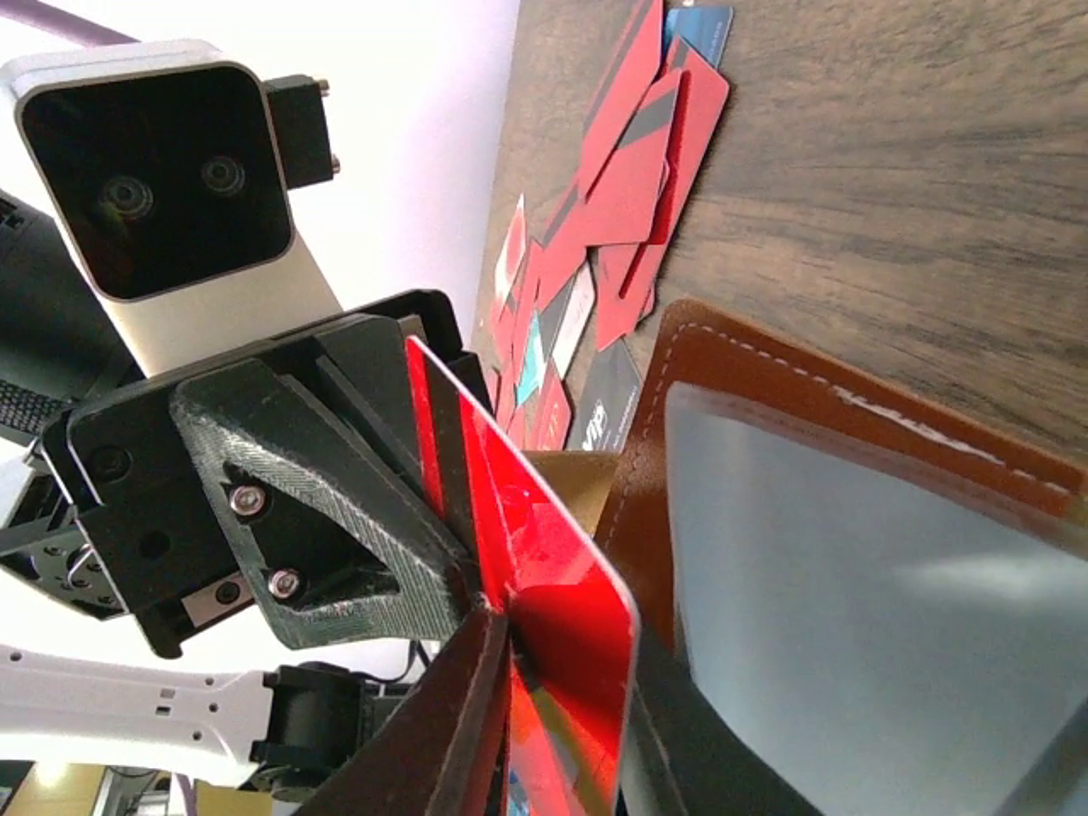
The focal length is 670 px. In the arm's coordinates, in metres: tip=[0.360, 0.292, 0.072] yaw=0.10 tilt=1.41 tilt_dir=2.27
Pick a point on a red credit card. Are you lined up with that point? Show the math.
Red credit card: pixel (549, 578)
Where the gripper would land, going straight down: (551, 647)
Error right in the image ≈ 0.020 m
Error up in the image ≈ 0.004 m
Image right, in the arm's axes = (cos(yaw), sin(yaw)) = (cos(0.10), sin(0.10)) = (0.995, 0.100)
Image up, in the arm's axes = (-sin(yaw), cos(yaw)) = (-0.100, 0.995)
Move = error right * image right + error up * image up = 0.020 * (0.995, 0.100) + 0.004 * (-0.100, 0.995) = (0.019, 0.006) m
Target = tip + move = (0.360, 0.292) + (0.019, 0.006) = (0.379, 0.298) m
Length of the move = sqrt(0.019^2 + 0.006^2) = 0.01992 m
Lined up (within 0.02 m)? 0.01992 < 0.02, so yes
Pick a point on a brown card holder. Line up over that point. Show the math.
Brown card holder: pixel (787, 390)
Where the gripper would land, going straight down: (551, 647)
Error right in the image ≈ 0.028 m
Error up in the image ≈ 0.031 m
Image right, in the arm's axes = (cos(yaw), sin(yaw)) = (cos(0.10), sin(0.10)) = (0.995, 0.100)
Image up, in the arm's axes = (-sin(yaw), cos(yaw)) = (-0.100, 0.995)
Move = error right * image right + error up * image up = 0.028 * (0.995, 0.100) + 0.031 * (-0.100, 0.995) = (0.025, 0.034) m
Target = tip + move = (0.360, 0.292) + (0.025, 0.034) = (0.385, 0.326) m
Length of the move = sqrt(0.025^2 + 0.034^2) = 0.042 m
Already lined up (within 0.02 m)? 0.042 >= 0.02, so no
